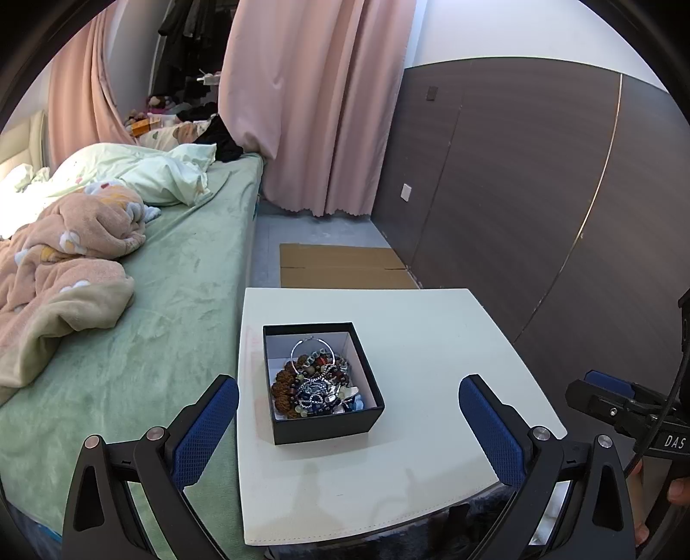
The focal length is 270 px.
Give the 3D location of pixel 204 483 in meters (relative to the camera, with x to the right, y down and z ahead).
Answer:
(-0.134, 0.173, 0.178)

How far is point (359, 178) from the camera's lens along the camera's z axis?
5.201ft

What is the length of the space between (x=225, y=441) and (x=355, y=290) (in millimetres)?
315

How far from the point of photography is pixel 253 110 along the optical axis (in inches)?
43.70

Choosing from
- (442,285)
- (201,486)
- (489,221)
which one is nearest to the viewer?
(201,486)

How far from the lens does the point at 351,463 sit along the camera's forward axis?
0.230 meters

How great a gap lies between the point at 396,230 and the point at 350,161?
1.758 feet

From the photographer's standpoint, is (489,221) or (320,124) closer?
(489,221)

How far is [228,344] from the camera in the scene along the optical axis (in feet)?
1.072

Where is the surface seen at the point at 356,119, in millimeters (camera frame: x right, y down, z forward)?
(60, -1086, 1327)

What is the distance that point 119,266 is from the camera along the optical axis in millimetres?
315

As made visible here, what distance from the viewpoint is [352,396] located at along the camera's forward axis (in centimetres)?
25.6

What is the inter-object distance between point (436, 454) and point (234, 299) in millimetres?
362

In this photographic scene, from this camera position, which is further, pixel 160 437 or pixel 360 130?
pixel 360 130

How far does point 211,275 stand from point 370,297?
0.918 ft

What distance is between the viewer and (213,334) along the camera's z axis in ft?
1.068

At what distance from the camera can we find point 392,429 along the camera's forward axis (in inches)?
10.59
